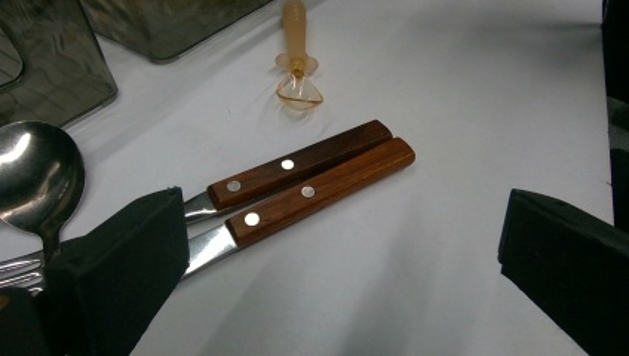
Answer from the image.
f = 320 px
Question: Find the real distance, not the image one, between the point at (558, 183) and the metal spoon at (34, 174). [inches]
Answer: 10.1 inches.

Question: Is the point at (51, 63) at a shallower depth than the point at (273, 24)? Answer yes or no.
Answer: Yes.

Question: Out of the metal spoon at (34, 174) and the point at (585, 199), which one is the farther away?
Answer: The point at (585, 199).

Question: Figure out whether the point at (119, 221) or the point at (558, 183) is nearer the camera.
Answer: The point at (119, 221).

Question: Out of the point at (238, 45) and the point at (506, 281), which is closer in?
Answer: The point at (506, 281).

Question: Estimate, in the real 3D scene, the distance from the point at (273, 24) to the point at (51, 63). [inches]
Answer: 6.0 inches.

